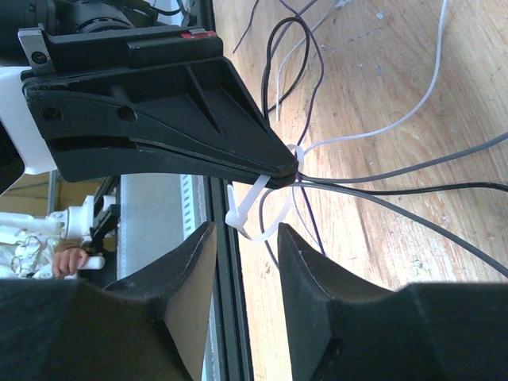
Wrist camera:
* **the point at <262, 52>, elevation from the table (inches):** 0.0
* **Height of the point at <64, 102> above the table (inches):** 7.0
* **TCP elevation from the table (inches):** 4.0
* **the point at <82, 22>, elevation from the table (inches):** 6.6
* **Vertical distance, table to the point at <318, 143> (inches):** 0.0
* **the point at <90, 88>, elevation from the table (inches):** 6.6
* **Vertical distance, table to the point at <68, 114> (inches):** 6.9
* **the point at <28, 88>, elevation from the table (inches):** 7.5
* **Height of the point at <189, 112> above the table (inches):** 4.8
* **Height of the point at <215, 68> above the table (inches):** 4.3
